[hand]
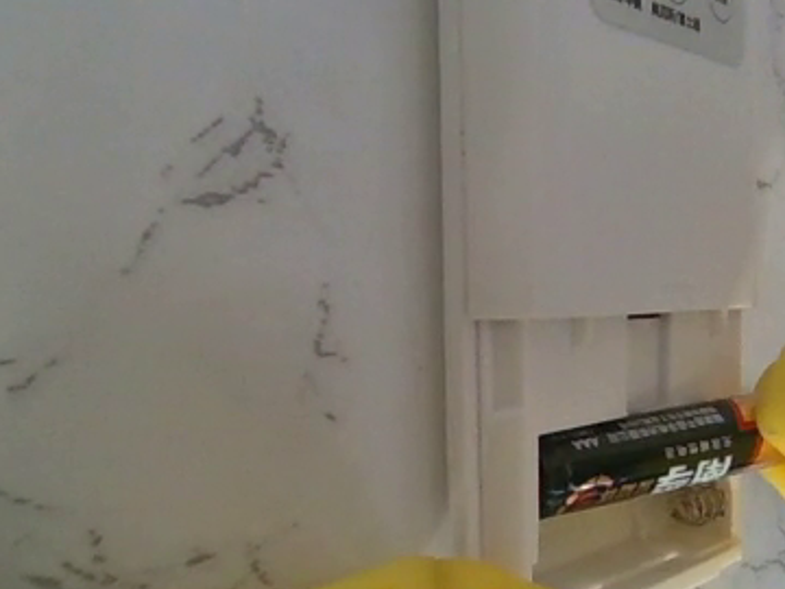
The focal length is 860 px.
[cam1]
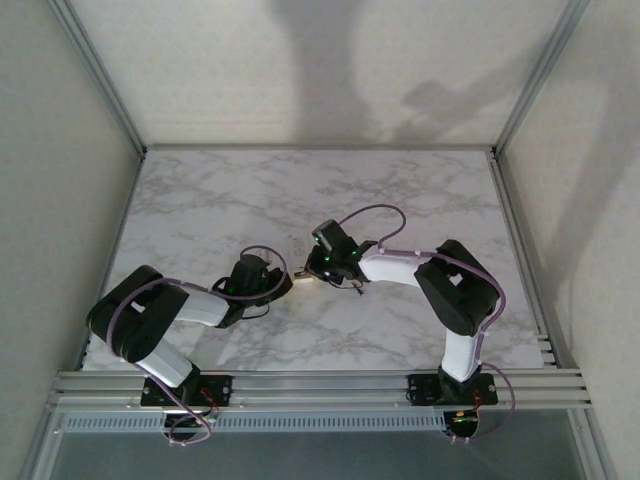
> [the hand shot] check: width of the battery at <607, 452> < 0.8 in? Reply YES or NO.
YES
